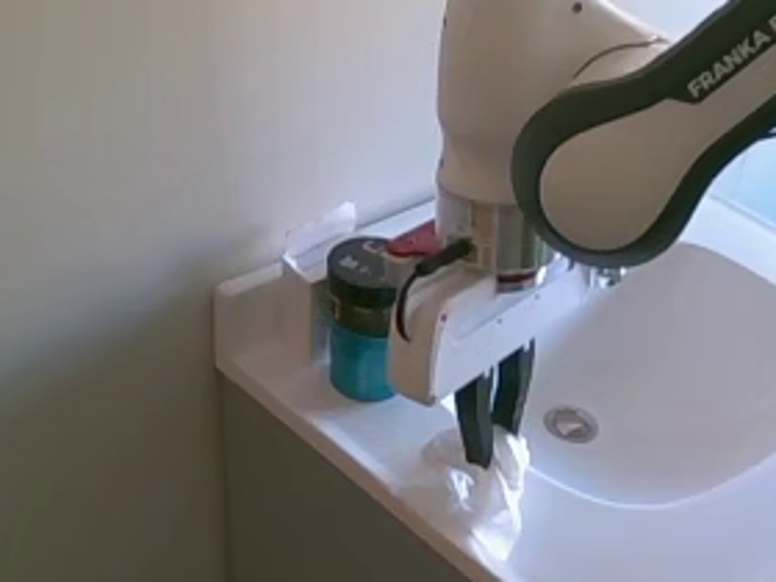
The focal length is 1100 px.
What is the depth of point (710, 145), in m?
0.547
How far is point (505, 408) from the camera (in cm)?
83.0
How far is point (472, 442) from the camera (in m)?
0.812
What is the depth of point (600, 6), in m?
0.631
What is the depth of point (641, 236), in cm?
57.4
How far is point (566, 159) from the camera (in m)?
0.561
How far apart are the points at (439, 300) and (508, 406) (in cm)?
16.3
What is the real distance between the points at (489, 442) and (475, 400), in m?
0.044
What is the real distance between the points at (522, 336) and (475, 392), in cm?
5.1
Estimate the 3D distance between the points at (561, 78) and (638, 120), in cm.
11.7
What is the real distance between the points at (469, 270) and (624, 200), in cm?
17.4
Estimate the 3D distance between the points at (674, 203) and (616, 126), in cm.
4.9
